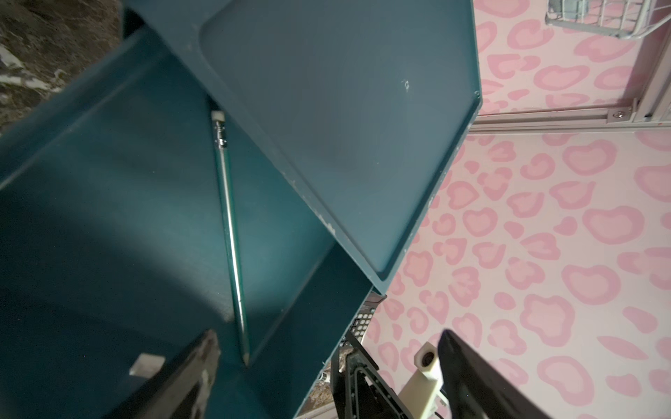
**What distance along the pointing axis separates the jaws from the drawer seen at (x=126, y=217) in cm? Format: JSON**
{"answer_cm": 4.7}

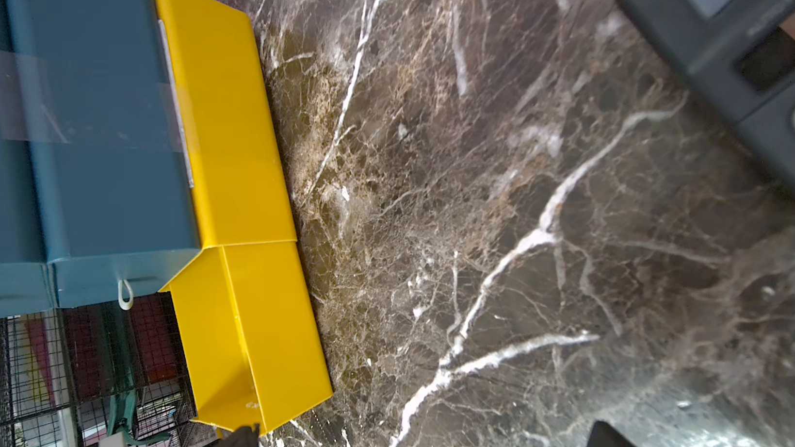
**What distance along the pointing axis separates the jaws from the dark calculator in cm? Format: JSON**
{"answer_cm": 3.2}

